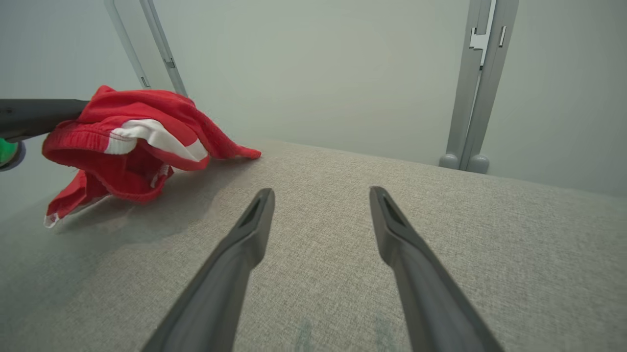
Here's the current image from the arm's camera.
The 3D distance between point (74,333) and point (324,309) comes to 19.2 cm.
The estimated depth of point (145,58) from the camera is 81.3 cm.
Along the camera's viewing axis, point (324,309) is 16.3 cm out.
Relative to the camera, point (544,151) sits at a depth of 46.8 cm.
